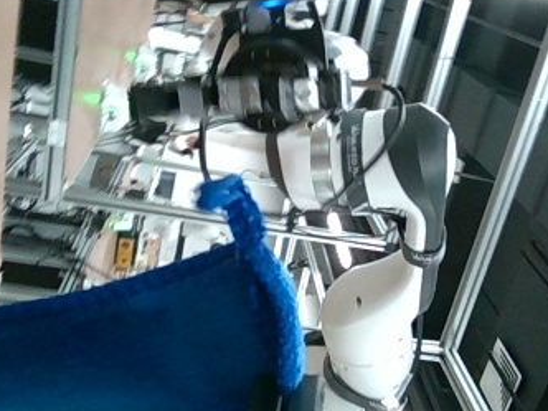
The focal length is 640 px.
distance from camera to the point at column 152, row 288? Roughly is fine. Tell me briefly.
Estimated at 17 cm.
distance camera the point at column 499, row 198
Roughly is fine. Tell me briefly.
155 cm from the camera.
Verify: the point at column 215, row 94 has smaller depth from the camera than the point at column 170, row 362. (yes/no)
no
How far off is the point at column 332, row 174 from whoever took this picture? Roughly is fine. Tell me briefly.
Roughly 54 cm from the viewpoint.
Figure out whether the point at column 250, row 382 or the point at column 383, row 345 is nearer the camera. Tell me briefly.
the point at column 250, row 382
